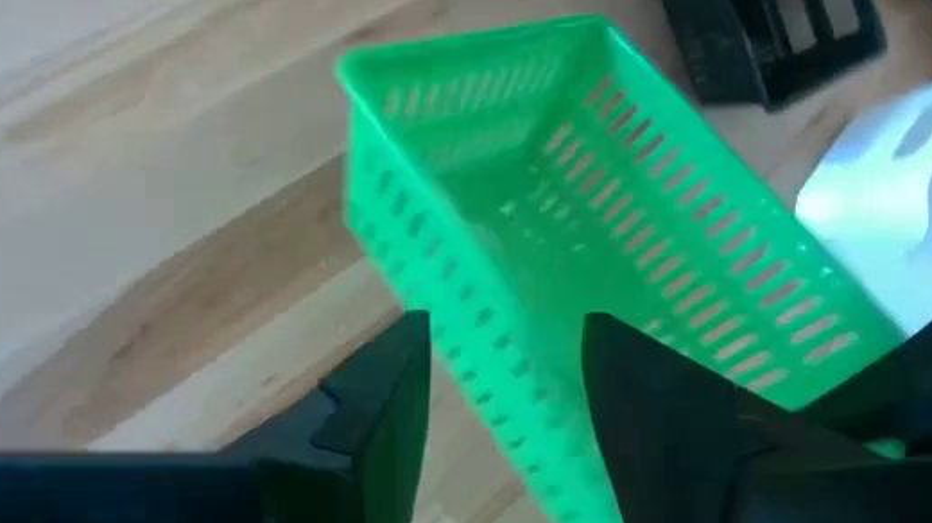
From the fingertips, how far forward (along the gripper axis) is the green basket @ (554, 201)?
about 14.6 cm
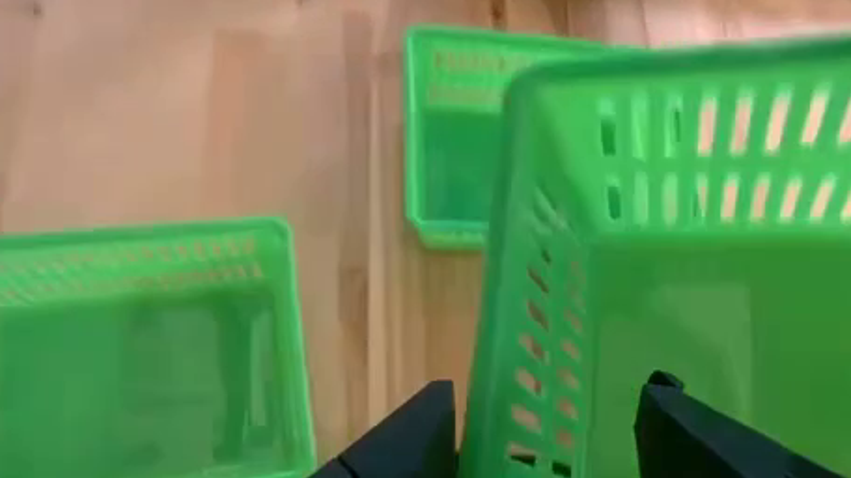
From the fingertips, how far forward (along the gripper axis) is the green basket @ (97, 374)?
about 15.5 cm
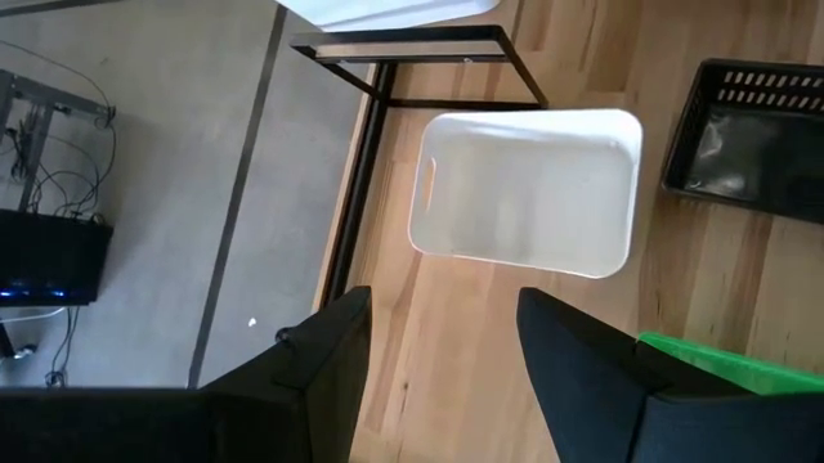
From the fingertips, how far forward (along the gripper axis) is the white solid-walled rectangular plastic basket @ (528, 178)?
about 34.1 cm
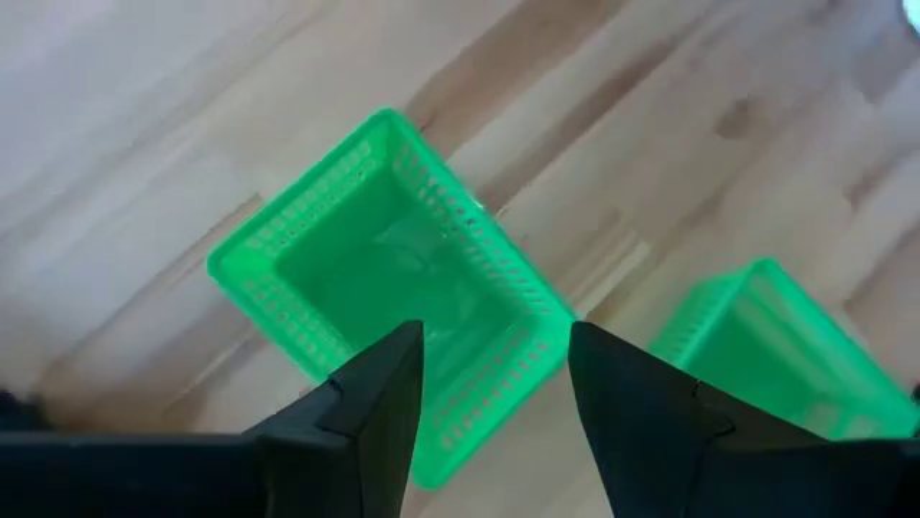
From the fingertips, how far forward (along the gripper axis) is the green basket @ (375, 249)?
about 16.3 cm
